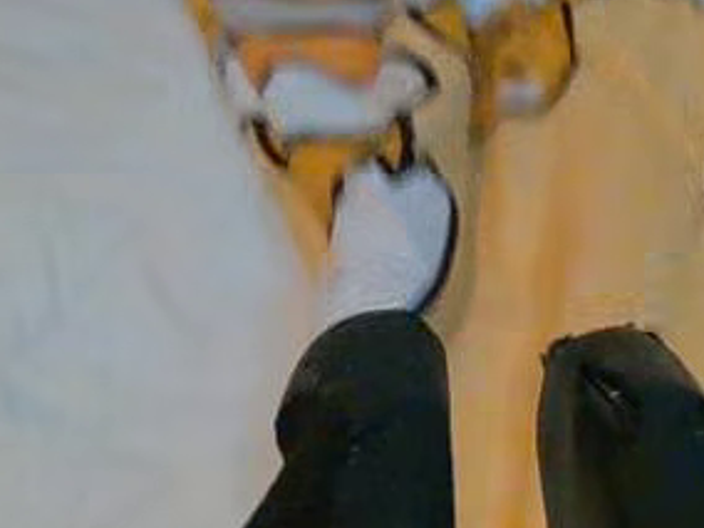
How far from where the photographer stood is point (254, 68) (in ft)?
1.83

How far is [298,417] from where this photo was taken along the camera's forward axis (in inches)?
3.34

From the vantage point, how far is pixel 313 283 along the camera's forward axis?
0.43m

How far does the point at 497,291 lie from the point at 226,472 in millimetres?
119

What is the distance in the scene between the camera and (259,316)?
423 millimetres

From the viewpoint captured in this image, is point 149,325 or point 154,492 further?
point 149,325

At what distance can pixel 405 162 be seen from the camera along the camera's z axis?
0.40 m

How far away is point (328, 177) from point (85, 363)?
0.433 ft

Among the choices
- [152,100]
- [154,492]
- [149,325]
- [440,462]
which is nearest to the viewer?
[440,462]

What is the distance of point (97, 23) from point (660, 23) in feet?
1.13

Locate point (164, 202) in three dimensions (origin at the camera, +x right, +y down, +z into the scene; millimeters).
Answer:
(-88, -29, 491)

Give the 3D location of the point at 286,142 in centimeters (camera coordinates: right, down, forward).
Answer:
(-3.1, -5.8, 49.1)

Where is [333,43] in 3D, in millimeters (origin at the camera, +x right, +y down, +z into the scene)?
(-9, -119, 554)

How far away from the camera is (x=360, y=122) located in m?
0.46

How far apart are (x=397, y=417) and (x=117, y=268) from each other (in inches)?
15.47

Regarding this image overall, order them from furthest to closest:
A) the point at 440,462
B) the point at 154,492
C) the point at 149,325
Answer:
the point at 149,325
the point at 154,492
the point at 440,462

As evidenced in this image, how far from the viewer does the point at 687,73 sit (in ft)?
1.59

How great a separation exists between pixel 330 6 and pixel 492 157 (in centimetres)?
18.5

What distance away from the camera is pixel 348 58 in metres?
0.54

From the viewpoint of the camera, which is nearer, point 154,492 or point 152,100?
point 154,492

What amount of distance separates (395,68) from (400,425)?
1.256 ft

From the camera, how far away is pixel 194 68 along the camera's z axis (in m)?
0.58
